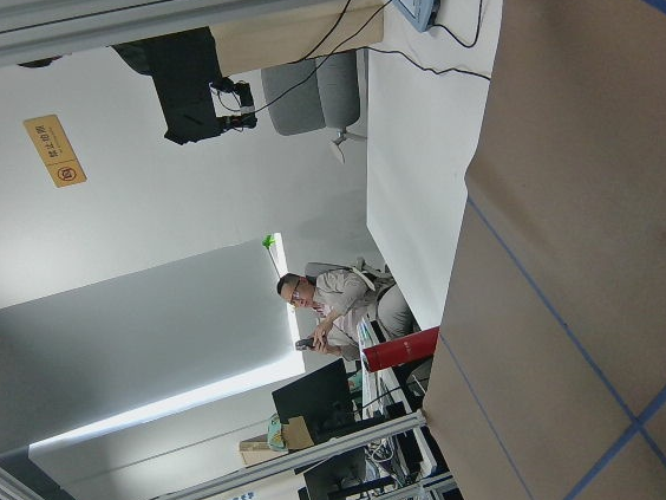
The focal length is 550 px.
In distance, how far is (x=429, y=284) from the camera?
57.41 inches

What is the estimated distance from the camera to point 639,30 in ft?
1.560

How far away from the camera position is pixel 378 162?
159.8 cm

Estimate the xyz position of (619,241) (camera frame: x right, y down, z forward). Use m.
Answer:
(0.296, -0.009, 0.572)

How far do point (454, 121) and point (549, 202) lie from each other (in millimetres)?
452

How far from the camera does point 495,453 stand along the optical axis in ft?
3.490

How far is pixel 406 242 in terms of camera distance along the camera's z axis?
154.9 cm

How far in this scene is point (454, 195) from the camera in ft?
3.842

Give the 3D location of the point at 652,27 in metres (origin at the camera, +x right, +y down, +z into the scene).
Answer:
(0.268, -0.186, 0.462)

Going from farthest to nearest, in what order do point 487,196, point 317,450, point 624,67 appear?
1. point 317,450
2. point 487,196
3. point 624,67

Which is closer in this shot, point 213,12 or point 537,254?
point 213,12

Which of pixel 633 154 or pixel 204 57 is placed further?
pixel 204 57

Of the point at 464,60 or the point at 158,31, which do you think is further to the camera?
the point at 464,60

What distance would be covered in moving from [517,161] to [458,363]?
53.8 centimetres

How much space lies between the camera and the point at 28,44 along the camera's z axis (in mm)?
475

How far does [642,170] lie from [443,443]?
3.368 ft

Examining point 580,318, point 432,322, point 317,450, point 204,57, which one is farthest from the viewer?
point 432,322

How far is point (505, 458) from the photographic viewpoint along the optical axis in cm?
102.0

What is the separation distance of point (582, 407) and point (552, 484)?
220 millimetres

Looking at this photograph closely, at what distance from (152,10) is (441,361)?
37.75 inches

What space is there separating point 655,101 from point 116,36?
0.483m

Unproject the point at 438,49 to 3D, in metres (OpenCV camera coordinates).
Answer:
(0.203, -0.386, 1.053)

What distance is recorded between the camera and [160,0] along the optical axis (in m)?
0.486
